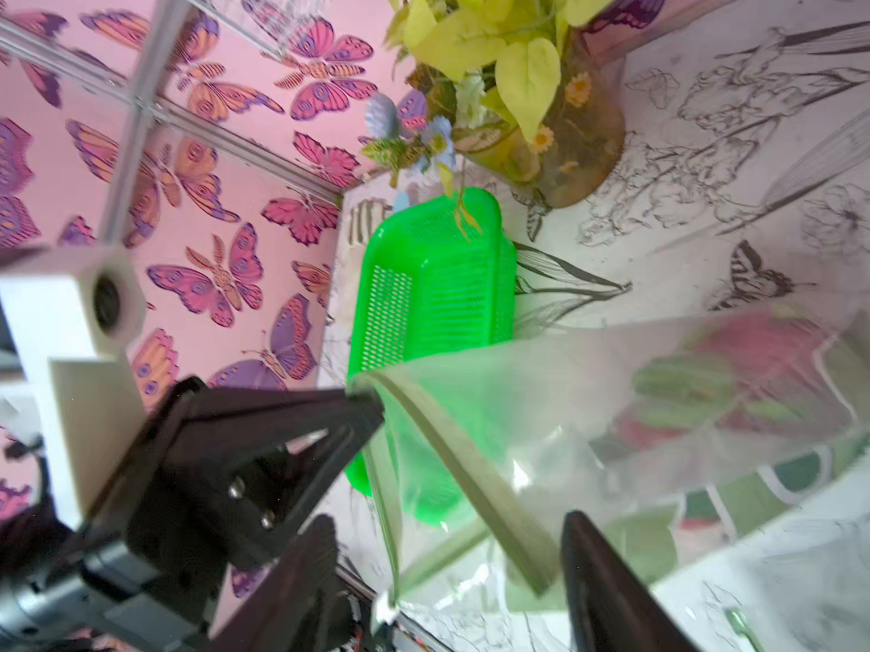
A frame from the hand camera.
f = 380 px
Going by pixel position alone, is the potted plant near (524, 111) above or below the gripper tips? above
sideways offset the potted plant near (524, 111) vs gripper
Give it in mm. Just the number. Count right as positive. 50
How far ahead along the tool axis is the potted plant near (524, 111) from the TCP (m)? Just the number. 0.24
